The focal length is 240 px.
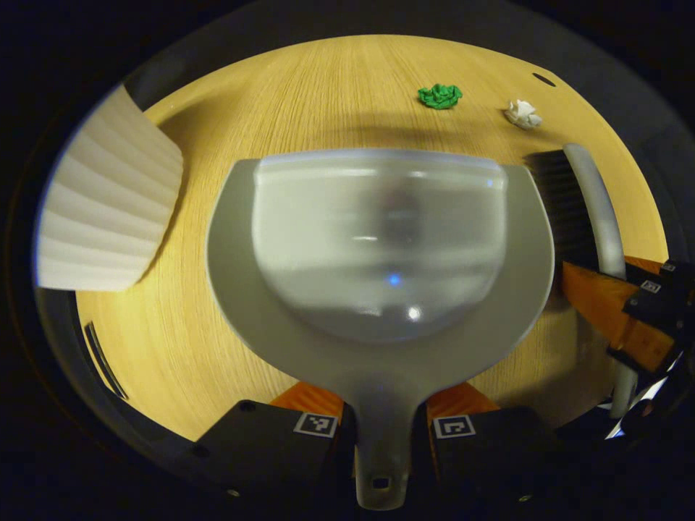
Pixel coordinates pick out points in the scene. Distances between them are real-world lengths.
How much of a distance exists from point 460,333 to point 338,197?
0.126 meters

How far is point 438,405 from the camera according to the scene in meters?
0.076

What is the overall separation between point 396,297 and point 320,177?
0.344 ft

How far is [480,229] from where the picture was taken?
0.460ft

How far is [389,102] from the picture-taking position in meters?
0.195

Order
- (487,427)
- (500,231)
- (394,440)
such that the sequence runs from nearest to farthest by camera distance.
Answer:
(487,427) → (394,440) → (500,231)

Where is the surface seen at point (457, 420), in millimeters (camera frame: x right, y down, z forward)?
(37, 67, 58)

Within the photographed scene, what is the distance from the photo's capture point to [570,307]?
0.445 feet

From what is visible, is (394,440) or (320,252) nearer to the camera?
(394,440)

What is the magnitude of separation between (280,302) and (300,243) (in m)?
0.046

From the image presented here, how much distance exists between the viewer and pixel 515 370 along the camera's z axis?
0.443ft

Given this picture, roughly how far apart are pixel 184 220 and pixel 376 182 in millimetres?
190

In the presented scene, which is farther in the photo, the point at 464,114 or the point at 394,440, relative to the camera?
the point at 464,114

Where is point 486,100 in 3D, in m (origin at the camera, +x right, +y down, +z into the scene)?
(0.165, -0.238, 0.188)

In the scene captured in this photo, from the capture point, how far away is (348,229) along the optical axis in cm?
15.1

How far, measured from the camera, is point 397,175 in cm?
14.5

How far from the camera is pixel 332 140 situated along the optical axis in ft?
0.620

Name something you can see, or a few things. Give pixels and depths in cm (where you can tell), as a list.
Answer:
- white ribbed garbage bin (105, 218)
- wooden desktop (209, 346): 16.5 cm
- grey dustpan (383, 239): 14.9 cm
